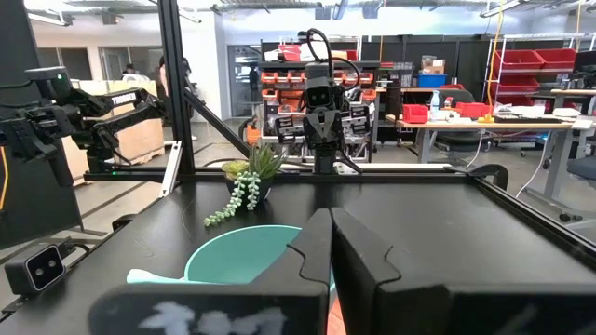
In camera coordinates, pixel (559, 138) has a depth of 274 cm.
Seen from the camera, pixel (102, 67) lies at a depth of 484 cm.
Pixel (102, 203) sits 284 cm from the camera.
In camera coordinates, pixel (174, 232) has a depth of 51 cm.
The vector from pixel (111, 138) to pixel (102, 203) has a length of 249 cm.
